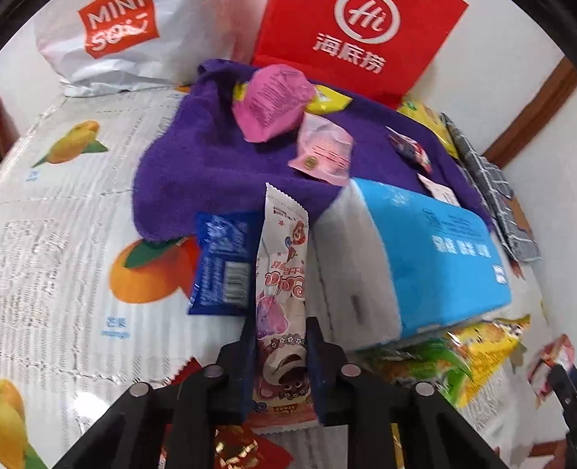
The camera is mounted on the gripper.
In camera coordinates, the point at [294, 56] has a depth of 25.5 cm.
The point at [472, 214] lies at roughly 16.3 cm from the camera.
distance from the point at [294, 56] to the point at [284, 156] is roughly 17.0 cm
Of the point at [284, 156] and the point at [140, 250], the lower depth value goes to the point at [140, 250].
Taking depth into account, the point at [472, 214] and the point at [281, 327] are 17.9 cm apart.
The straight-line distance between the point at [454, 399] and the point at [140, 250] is 20.1 cm.
